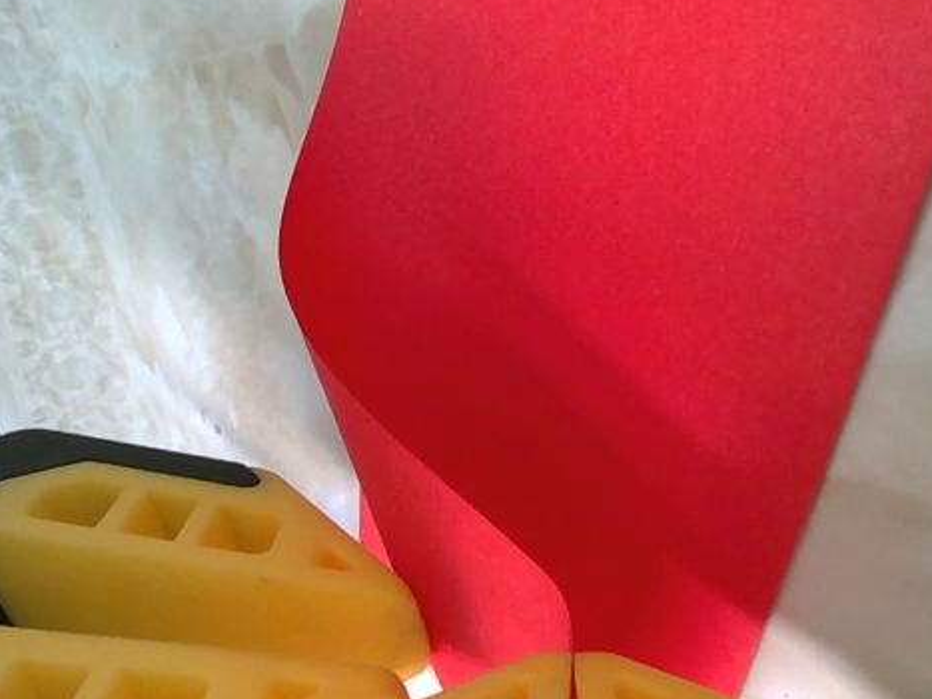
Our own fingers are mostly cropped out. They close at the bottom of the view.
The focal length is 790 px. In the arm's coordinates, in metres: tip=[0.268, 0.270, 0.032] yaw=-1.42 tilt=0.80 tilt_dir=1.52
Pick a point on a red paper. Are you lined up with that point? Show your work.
Red paper: pixel (625, 142)
Spot straight below the gripper: (694, 609)
Offset right in the picture ≈ -0.011 m
Offset up in the picture ≈ 0.061 m
Picture right, in the arm's axes = (cos(yaw), sin(yaw)) = (cos(-1.42), sin(-1.42)) = (0.150, -0.989)
Picture up, in the arm's axes = (-sin(yaw), cos(yaw)) = (0.989, 0.150)
Move = offset right × picture right + offset up × picture up = -0.011 × (0.150, -0.989) + 0.061 × (0.989, 0.150) = (0.059, 0.020) m
Target = tip + move = (0.268, 0.270) + (0.059, 0.020) = (0.327, 0.290) m
Length of the move = √(0.059² + 0.020²) = 0.062 m
Lined up (within 0.02 m)? 0.062 ≥ 0.02, so no
